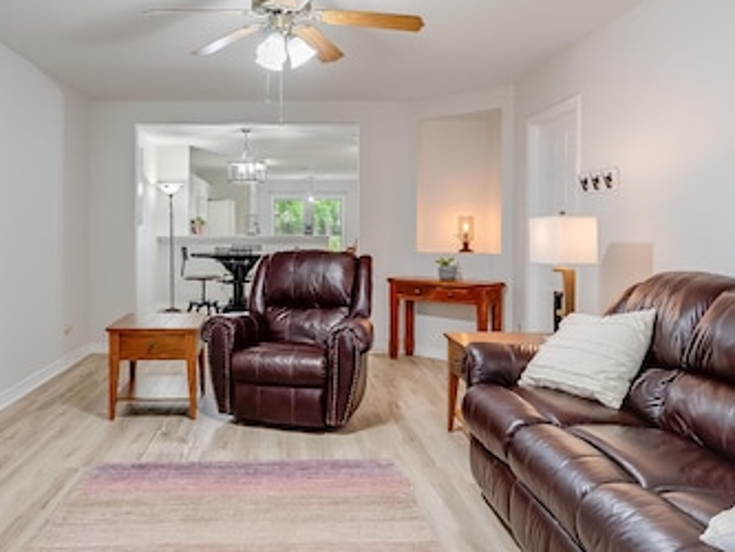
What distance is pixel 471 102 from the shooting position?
5625 millimetres

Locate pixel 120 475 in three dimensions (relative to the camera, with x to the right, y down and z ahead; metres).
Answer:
(-1.20, 0.96, 2.87)

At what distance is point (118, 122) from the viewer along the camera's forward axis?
18.0ft

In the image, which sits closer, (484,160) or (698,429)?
(698,429)

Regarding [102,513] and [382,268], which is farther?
[382,268]

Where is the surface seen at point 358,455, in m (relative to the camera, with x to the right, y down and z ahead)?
(-0.08, 0.93, 3.33)

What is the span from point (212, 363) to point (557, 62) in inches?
125

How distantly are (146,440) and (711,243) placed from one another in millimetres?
3020

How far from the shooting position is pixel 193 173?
1042 cm

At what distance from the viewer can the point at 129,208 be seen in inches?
218

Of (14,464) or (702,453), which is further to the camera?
(14,464)

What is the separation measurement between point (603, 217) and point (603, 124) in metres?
0.57

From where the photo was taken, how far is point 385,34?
12.5ft

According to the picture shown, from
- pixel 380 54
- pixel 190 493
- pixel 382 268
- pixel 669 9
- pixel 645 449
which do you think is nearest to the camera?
pixel 645 449

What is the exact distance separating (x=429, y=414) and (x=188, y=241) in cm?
541

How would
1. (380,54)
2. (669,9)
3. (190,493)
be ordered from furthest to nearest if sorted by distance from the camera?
(380,54)
(669,9)
(190,493)

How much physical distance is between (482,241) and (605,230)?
222cm

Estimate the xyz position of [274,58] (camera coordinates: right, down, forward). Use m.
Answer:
(-0.47, -1.09, 2.94)

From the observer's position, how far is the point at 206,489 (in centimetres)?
280

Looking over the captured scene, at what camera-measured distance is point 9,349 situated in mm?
3927

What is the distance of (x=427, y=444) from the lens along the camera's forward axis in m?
3.55

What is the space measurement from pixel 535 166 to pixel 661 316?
2.49 m

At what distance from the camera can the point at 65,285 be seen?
4.94 meters
